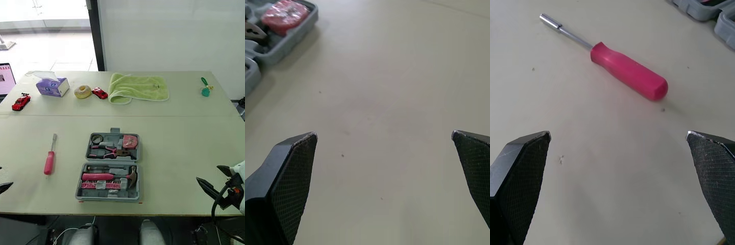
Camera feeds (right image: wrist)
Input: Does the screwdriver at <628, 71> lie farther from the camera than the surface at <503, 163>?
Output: yes
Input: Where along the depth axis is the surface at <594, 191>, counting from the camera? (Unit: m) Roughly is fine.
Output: 0.14 m
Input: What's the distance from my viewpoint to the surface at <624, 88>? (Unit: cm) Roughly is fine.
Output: 20 cm
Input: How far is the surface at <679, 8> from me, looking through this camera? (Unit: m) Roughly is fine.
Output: 0.27 m
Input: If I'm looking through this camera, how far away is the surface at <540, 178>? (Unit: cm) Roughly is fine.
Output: 9 cm
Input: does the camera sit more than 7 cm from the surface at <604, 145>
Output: yes
